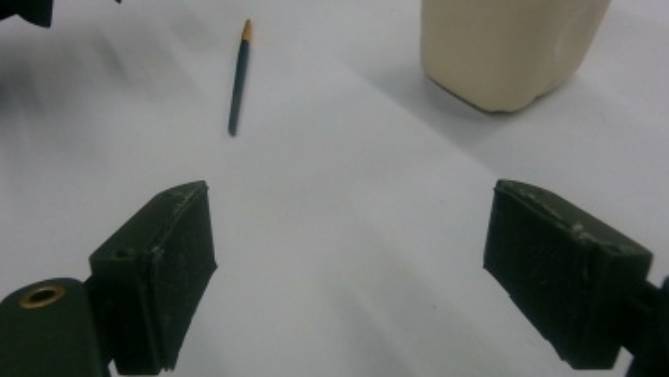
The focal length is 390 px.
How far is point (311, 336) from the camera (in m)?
0.176
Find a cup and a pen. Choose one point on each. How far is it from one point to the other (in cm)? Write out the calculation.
Cup: at (509, 49), depth ≈ 20.2 cm
Pen: at (240, 76), depth ≈ 30.0 cm
Difference in the image plane ≈ 16.1 cm
Depth difference = 30.0 − 20.2 = 9.8 cm
Total distance = √(difference in the image plane² + depth difference²) = √(16.1² + 9.8²) = 18.8 cm
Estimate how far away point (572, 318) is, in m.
0.076
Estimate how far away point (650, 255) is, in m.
0.069
